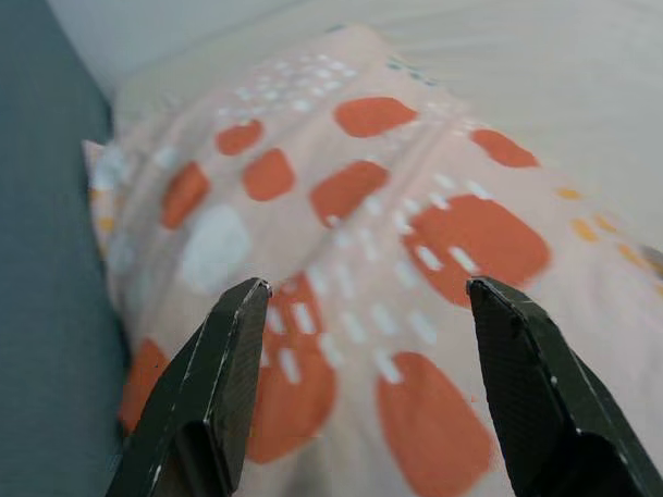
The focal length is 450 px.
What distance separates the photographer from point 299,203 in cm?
30.6

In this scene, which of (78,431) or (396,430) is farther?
(78,431)

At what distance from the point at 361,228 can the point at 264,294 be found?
0.167 metres

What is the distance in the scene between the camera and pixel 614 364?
7.83 inches

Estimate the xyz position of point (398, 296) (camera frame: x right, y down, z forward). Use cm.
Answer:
(3.6, 2.6, 24.1)

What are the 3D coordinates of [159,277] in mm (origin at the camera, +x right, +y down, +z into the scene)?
(-127, 22, 329)

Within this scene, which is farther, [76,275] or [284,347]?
[76,275]

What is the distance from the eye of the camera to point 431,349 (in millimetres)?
218

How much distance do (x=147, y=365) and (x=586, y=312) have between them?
0.248 m

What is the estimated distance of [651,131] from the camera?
443 mm

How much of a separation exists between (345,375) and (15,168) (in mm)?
270

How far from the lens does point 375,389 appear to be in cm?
21.3

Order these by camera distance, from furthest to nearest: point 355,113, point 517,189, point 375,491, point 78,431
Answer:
point 355,113 → point 517,189 → point 78,431 → point 375,491

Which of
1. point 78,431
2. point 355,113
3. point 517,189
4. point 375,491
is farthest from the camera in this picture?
point 355,113

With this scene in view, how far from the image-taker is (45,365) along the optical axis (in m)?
0.237

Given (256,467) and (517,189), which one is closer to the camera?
(256,467)

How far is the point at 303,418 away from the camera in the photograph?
216mm

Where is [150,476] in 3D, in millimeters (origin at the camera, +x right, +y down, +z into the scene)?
(-25, 31, 61)

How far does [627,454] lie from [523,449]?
21 mm

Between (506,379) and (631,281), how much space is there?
18.7 cm

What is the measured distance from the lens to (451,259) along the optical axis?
249mm

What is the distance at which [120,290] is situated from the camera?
0.356m

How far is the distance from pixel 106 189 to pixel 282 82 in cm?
20.4
